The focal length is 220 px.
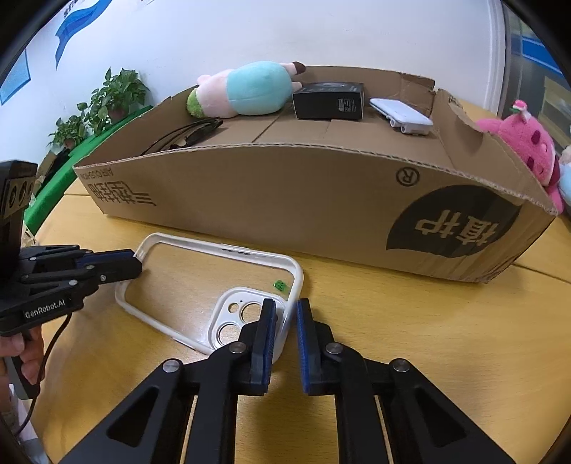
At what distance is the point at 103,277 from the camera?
12.1cm

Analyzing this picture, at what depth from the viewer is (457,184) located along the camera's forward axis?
0.063m

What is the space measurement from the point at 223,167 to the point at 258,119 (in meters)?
0.260

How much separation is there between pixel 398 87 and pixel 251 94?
0.805ft

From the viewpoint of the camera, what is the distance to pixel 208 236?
167mm

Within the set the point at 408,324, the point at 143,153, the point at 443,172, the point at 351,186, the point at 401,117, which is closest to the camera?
the point at 443,172

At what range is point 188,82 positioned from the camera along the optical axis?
0.754 m

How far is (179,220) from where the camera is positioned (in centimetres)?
15.9

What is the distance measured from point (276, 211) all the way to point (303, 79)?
0.336m

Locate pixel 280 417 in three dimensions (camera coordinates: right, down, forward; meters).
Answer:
(-0.003, 0.089, 0.090)

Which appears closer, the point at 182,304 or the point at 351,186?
the point at 351,186

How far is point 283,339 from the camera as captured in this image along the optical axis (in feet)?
0.377

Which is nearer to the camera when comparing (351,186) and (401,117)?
(351,186)

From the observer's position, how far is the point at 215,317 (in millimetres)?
128

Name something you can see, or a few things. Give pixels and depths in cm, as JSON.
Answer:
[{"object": "cardboard box", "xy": [285, 188], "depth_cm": 9.8}, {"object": "black box", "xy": [329, 96], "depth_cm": 24.3}, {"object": "white power bank", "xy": [401, 114], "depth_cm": 22.5}]

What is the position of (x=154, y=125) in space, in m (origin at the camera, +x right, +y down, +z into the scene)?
(-0.206, -0.189, 0.258)

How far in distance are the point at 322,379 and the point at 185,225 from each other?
0.151 metres

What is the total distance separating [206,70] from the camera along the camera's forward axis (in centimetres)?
69.6
